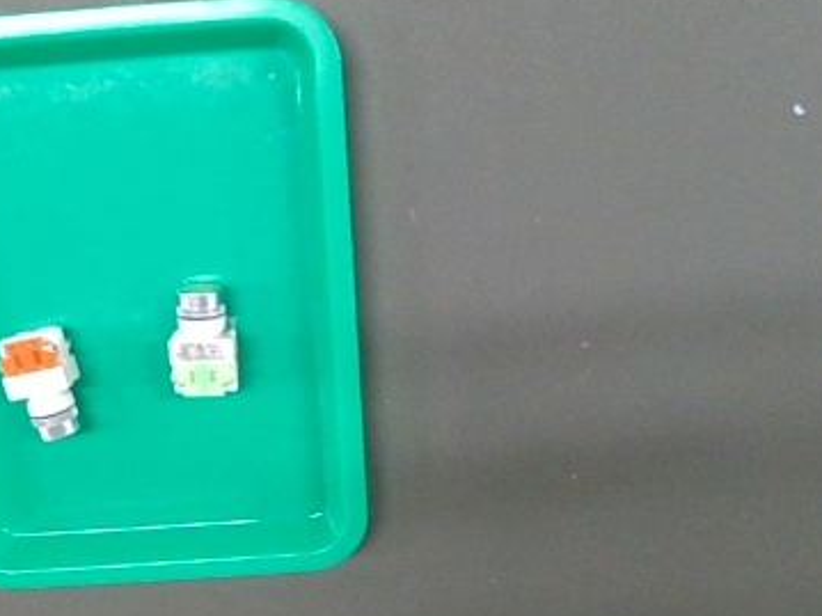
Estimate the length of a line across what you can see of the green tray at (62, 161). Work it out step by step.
Actual span ≈ 33.0 cm
Edge pixels: (88, 11), (134, 580)
Span in pixels = √((134 - 88)² + (580 - 11)²) = 571 px
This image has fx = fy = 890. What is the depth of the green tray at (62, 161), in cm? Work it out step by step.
Depth = focal length · actual span / span in pixels = 890 · 33.0 / 571 = 51.4 cm
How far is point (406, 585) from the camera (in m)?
0.598
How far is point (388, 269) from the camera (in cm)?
52.6
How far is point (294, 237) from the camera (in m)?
0.518
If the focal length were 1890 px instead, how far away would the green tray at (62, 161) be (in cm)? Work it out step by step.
Depth = focal length · actual span / span in pixels = 1890 · 33.0 / 571 = 109.2 cm
